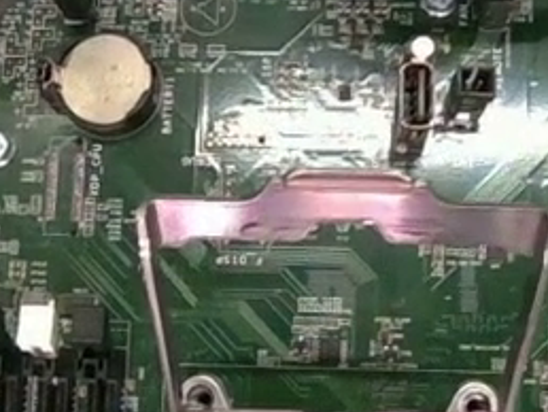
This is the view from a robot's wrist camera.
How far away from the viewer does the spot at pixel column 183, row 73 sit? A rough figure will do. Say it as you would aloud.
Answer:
Seven inches
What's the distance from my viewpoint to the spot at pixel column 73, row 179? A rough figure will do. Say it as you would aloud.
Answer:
Seven inches
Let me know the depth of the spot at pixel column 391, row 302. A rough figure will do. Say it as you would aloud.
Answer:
Seven inches
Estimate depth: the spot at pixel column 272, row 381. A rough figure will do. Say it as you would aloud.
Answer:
Seven inches
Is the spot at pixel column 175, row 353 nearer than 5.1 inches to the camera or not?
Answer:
No
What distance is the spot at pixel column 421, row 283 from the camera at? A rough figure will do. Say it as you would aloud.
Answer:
Seven inches
